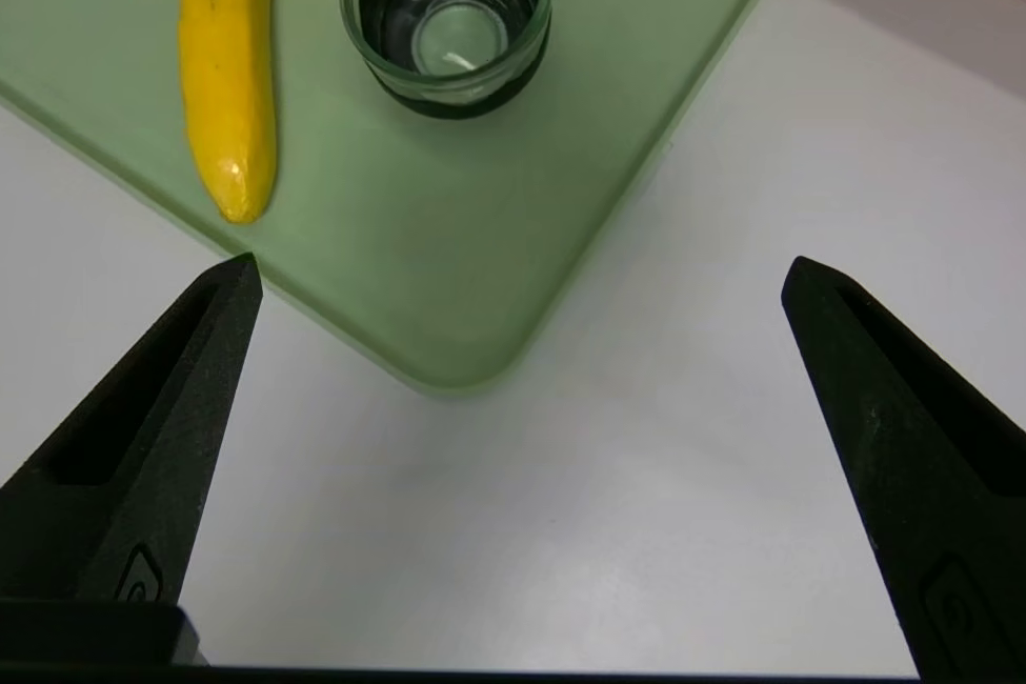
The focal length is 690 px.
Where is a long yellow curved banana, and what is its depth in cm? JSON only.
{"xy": [241, 96], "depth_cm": 26.7}
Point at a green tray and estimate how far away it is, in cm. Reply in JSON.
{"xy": [424, 233], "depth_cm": 28.8}
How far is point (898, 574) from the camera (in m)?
0.085
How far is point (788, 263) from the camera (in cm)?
27.3
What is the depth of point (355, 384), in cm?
28.6
